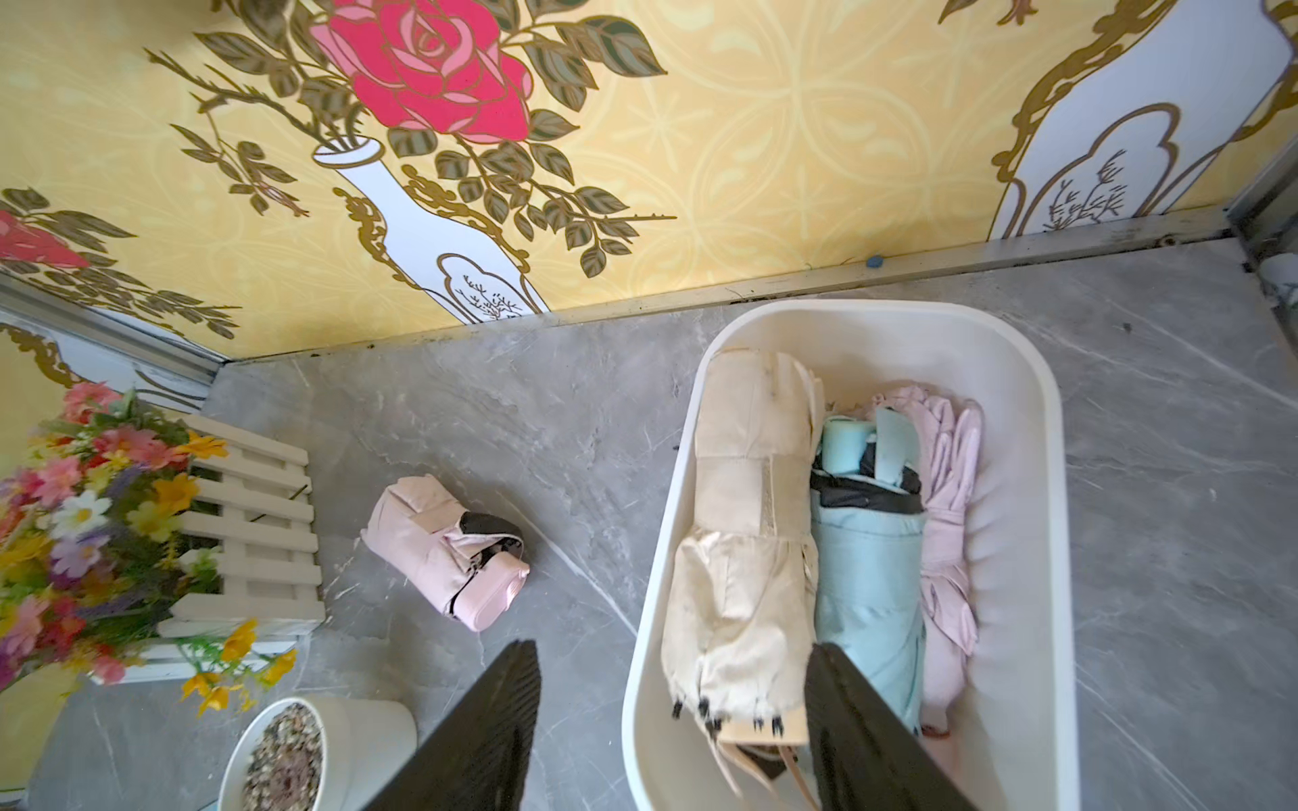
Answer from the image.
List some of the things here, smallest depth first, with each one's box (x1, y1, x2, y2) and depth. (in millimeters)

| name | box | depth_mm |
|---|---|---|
| beige folded umbrella | [662, 349, 824, 745] | 176 |
| white plastic bin | [622, 300, 1080, 811] | 181 |
| light blue folded umbrella | [811, 410, 925, 733] | 203 |
| pink folded umbrella | [875, 385, 983, 737] | 244 |
| pink folded umbrella | [361, 475, 529, 631] | 357 |
| white picket fence planter | [124, 414, 325, 683] | 415 |

